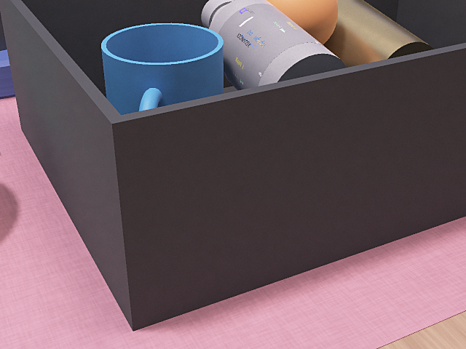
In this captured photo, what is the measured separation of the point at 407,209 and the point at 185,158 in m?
0.161

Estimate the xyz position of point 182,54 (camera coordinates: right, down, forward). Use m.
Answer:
(-0.035, -0.082, 0.461)

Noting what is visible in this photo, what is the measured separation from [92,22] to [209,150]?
0.836 ft

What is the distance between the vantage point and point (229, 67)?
446 millimetres

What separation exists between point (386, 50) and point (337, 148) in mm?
168

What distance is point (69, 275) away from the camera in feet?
1.277

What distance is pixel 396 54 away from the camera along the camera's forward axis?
49.4cm

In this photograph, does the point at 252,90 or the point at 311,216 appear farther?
the point at 311,216

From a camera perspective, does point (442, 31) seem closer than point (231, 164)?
No

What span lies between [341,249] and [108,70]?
176 mm

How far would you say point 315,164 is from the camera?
14.02 inches

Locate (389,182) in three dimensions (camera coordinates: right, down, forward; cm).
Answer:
(9.1, 0.4, 39.0)

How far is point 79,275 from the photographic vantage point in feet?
1.277

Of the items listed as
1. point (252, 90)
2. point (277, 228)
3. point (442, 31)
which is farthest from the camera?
point (442, 31)

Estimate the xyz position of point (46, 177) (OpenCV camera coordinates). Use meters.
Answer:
(-0.133, 0.002, 0.484)

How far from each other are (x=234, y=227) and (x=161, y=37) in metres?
0.167

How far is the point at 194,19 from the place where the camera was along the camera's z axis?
56.9 cm

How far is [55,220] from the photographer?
43.7cm

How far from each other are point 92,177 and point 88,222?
0.156 ft

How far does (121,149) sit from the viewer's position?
0.973 feet

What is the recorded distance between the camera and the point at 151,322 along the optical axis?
13.91 inches

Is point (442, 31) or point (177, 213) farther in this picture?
point (442, 31)

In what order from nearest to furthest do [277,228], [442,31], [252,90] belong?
[252,90] → [277,228] → [442,31]
